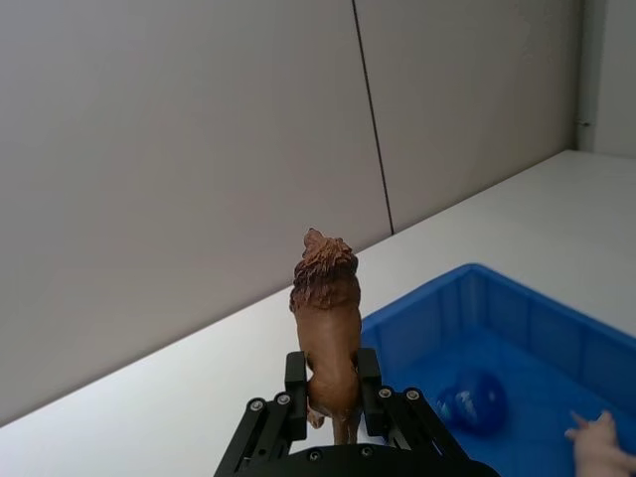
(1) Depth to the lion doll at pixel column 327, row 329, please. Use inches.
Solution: 6.9
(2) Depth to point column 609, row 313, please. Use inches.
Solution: 15.2
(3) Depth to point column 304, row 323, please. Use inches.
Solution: 7.0
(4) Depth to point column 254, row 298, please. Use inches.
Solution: 21.3
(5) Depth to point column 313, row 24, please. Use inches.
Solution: 18.5
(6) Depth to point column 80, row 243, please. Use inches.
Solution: 16.6
